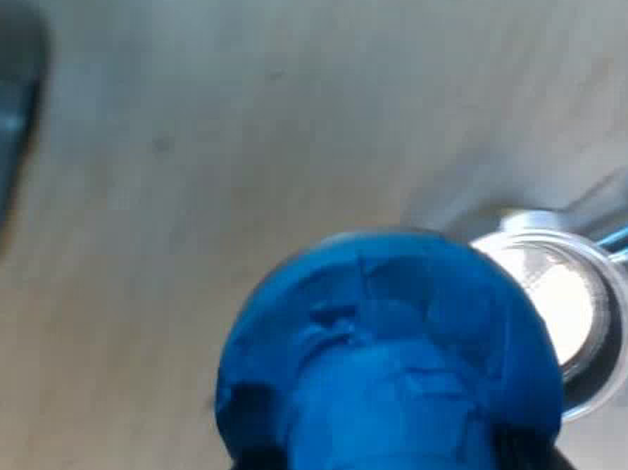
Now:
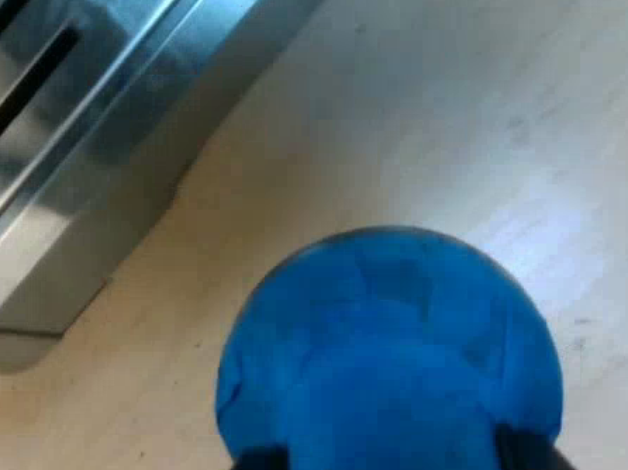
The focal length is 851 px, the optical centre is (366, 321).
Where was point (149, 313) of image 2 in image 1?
out of view
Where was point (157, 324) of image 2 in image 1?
out of view
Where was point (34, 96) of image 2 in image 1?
out of view
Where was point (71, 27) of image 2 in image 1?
out of view
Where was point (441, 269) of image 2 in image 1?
moved
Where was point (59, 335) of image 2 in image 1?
out of view
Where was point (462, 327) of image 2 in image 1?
moved
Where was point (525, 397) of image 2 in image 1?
moved
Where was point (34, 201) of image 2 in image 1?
out of view
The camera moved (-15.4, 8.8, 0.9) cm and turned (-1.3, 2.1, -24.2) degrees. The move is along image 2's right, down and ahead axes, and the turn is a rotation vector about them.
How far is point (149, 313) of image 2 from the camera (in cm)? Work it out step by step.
In image 1: out of view, so can't triangulate
Depth by eye ≈ 27.6 cm
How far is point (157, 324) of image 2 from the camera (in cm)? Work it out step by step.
In image 1: out of view, so can't triangulate
Depth by eye ≈ 27.6 cm
